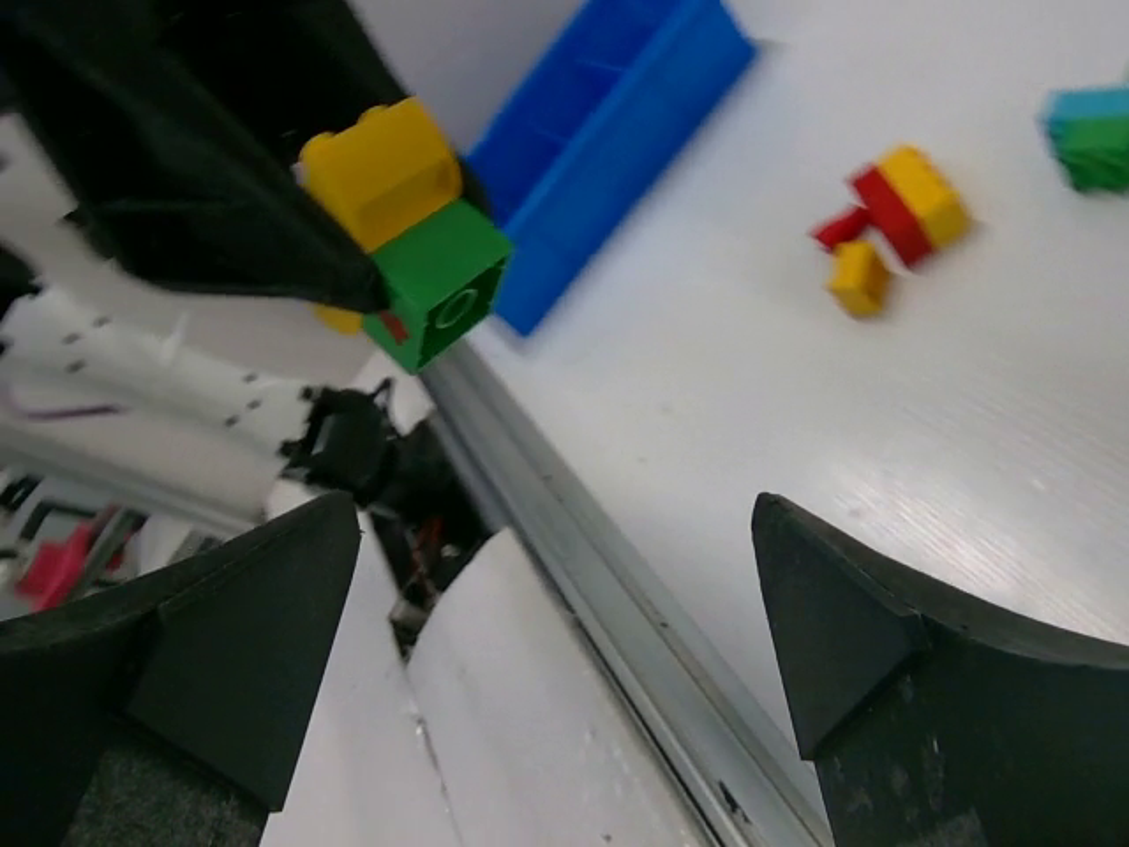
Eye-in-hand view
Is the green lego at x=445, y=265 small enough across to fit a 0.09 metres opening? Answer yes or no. Yes.
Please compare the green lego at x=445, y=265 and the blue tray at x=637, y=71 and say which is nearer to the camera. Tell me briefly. The green lego, by the look of it.
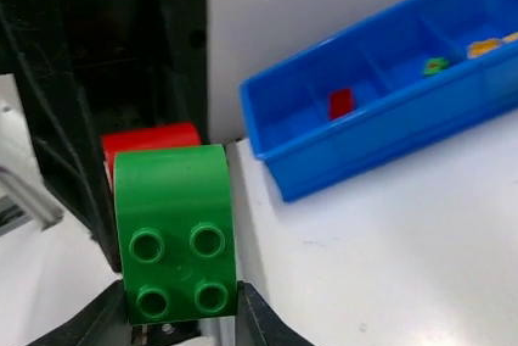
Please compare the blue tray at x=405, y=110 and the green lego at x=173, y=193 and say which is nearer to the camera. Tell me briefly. The green lego, by the look of it.
